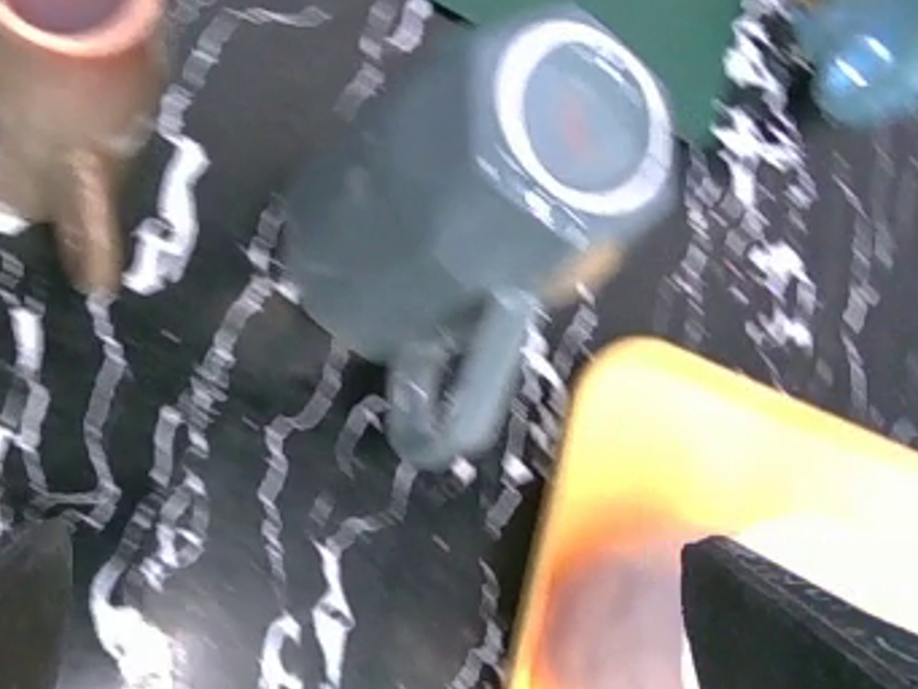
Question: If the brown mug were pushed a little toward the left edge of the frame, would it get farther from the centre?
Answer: Yes.

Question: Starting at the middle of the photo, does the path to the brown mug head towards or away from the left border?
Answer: Towards.

